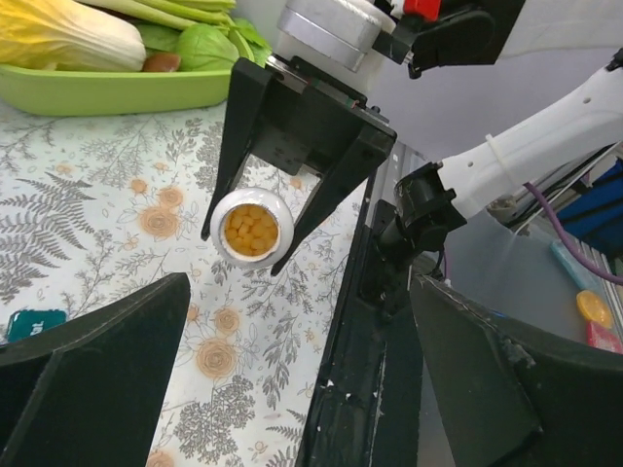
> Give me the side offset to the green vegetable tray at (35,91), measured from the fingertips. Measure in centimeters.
My estimate is 29.4 cm left.
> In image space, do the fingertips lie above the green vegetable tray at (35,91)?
No.
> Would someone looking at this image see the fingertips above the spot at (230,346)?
Yes.
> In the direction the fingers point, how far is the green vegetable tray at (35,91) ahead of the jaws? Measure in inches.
About 11.9 in along the axis.
